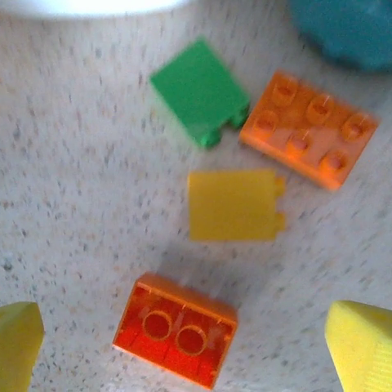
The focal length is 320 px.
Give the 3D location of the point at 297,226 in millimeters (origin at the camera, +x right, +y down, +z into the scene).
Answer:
(48, 14, 155)

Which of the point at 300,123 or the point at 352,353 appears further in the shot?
the point at 300,123

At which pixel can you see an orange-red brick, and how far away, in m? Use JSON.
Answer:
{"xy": [176, 327], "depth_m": 0.140}

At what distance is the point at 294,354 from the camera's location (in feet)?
0.505

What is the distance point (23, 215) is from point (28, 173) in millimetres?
23

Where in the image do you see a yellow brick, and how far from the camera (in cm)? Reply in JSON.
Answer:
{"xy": [235, 206], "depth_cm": 14.3}

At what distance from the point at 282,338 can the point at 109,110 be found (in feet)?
0.469

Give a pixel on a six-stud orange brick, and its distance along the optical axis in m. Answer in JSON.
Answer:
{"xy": [309, 139], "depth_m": 0.135}

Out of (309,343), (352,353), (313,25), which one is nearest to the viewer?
(352,353)

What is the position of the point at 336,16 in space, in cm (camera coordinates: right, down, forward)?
(4.8, -6.1, 11.1)

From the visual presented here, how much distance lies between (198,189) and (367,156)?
0.263 ft

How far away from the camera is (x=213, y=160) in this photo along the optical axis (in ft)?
0.522

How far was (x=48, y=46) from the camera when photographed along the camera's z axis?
0.555 ft

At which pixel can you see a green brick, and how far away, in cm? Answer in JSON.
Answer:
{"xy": [197, 92], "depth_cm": 14.5}

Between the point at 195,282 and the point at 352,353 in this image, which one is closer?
the point at 352,353

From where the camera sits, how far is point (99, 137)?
0.165 m

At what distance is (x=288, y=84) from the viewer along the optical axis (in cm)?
13.5

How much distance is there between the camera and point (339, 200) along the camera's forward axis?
0.153 m

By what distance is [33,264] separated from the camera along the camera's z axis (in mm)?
168

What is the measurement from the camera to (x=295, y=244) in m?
0.155

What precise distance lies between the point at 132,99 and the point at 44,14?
0.061 meters
